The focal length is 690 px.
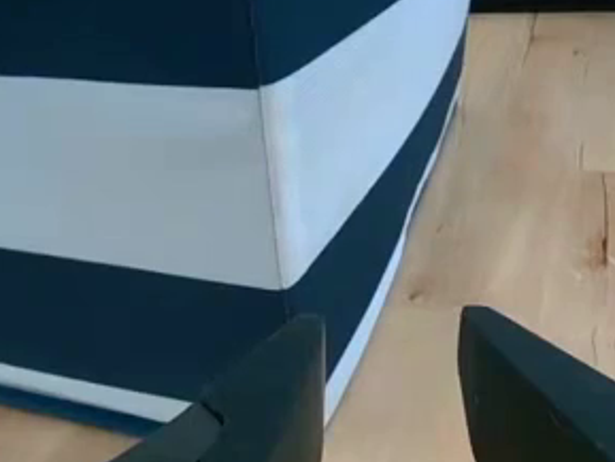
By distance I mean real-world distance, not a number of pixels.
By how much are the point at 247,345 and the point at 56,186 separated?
0.255ft

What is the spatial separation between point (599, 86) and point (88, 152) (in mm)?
427

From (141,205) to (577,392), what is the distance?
0.150 meters

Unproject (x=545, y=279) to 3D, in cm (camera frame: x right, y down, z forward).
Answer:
(11.7, 2.4, 33.4)

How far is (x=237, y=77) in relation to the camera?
161mm

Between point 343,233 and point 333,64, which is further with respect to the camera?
point 343,233

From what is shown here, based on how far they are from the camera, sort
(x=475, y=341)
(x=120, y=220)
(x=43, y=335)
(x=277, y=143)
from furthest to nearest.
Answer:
(x=43, y=335) → (x=120, y=220) → (x=277, y=143) → (x=475, y=341)

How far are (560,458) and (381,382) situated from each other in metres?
0.229

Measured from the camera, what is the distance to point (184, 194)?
192 mm

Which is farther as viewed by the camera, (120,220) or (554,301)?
(554,301)

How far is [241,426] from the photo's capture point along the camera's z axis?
0.068 m

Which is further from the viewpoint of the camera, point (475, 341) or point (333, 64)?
point (333, 64)

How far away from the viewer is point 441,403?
28.0 cm

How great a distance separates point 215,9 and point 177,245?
0.079 meters

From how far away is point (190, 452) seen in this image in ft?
0.206

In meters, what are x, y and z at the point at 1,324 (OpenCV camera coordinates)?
(-0.117, 0.036, 0.270)

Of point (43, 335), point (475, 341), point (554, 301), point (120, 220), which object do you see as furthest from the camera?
point (554, 301)

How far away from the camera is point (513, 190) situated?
404 mm

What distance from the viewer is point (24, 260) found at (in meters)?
0.236

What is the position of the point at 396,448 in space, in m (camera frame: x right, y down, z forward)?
(0.035, 0.084, 0.266)

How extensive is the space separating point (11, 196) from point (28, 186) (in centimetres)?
1.1

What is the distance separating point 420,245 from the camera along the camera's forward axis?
1.220 ft

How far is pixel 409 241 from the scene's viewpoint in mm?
375
